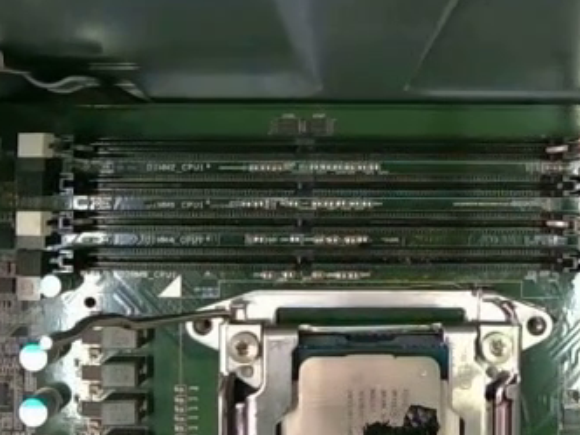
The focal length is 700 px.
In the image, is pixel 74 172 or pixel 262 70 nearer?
pixel 262 70

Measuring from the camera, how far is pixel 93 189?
199 mm

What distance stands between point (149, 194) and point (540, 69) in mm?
111

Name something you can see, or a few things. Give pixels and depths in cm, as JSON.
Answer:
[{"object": "cpu", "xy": [327, 393], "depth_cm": 19.1}]

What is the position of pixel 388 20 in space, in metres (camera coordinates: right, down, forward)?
(0.017, -0.033, 0.114)

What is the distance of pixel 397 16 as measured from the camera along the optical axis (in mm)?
111

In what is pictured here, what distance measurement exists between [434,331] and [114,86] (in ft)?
0.363

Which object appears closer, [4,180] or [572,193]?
[572,193]

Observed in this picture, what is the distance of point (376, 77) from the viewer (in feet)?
0.529

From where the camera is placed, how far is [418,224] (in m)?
0.195

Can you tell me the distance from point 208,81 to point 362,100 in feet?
0.137

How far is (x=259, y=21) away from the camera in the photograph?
0.122 m

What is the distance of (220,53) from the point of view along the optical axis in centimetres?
15.0

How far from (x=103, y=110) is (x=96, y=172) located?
0.018 meters

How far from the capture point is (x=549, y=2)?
0.329ft

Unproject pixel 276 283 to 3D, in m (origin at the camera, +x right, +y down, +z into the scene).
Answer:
(-0.003, 0.019, 0.199)

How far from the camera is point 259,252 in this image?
0.199 meters

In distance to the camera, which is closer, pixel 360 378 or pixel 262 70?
pixel 262 70
